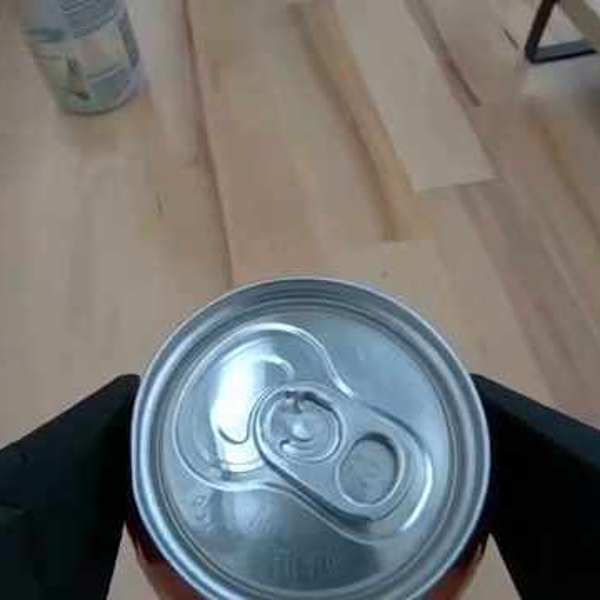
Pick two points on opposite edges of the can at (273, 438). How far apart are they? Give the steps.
True span: about 5.4 cm
Endpoints: (133, 437), (488, 440)
Span in pixels = sqrt((488 - 133)^2 + (440 - 437)^2) = 355 px
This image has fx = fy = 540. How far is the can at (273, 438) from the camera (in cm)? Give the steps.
Distance = focal length * true span / span in pixels = 540 * 5.4 / 355 = 8.2 cm
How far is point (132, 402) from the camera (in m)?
0.09
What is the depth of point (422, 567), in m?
0.07
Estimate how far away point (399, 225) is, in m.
0.26
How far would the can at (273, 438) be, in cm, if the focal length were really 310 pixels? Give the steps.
Distance = focal length * true span / span in pixels = 310 * 5.4 / 355 = 4.7 cm
